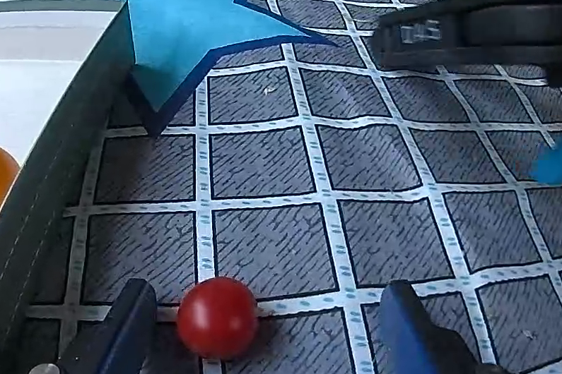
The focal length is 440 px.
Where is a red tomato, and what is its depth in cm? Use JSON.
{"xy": [218, 317], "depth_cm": 10.6}
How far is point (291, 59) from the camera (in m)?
0.20
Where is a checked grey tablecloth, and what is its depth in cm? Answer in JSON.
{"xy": [349, 178], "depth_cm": 16.0}
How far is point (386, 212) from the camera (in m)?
0.15
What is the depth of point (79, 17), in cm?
17.8
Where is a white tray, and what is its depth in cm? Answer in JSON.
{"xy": [45, 149], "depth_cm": 12.0}
